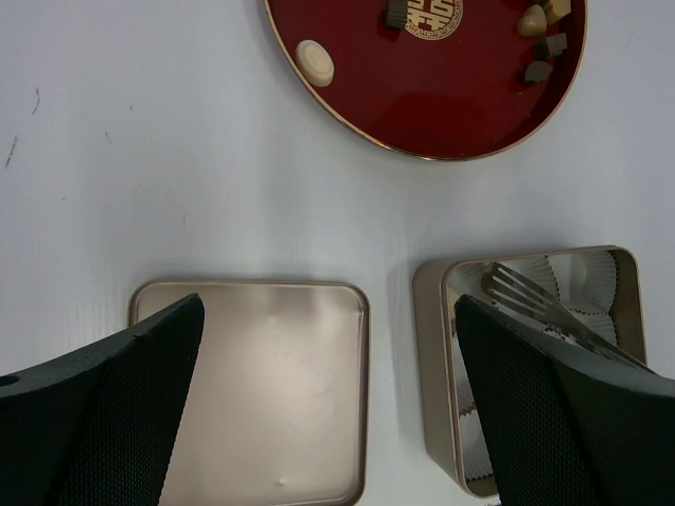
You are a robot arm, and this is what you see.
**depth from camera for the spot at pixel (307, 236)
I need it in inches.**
around 13.4 inches

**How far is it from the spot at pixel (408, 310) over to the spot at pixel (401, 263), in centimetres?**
around 4.2 centimetres

